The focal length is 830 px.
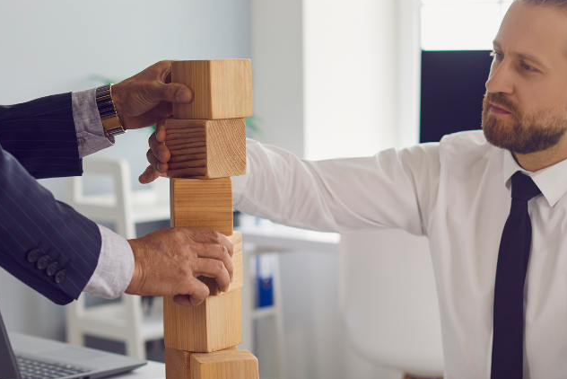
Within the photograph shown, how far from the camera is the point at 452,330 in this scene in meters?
1.47

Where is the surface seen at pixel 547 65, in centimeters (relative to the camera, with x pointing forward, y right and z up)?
(142, 44, 21)

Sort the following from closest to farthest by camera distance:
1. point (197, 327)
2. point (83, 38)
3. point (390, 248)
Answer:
1. point (197, 327)
2. point (390, 248)
3. point (83, 38)

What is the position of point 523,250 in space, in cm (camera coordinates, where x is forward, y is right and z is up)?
(135, 38, -10)

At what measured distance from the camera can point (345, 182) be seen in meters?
1.57

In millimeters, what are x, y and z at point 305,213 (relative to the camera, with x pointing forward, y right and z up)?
(1550, 41, -44)

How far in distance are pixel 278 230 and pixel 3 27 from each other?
1.24 meters

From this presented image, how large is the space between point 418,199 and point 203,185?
68cm

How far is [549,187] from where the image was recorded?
4.54 ft

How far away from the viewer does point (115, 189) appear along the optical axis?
2.87 metres

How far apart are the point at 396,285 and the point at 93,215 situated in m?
1.18

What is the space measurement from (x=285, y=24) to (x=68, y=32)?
3.24 feet

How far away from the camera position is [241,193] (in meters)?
1.46

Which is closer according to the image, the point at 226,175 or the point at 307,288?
the point at 226,175

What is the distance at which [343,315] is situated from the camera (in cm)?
254

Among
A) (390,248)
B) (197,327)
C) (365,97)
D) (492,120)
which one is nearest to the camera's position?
(197,327)

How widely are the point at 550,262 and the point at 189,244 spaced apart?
0.69 m

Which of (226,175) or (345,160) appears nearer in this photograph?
(226,175)

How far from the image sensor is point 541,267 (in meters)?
1.36

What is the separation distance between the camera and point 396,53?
13.3 feet

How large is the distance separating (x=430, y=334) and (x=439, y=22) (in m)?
2.01

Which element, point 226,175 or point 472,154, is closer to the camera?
point 226,175

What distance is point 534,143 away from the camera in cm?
142
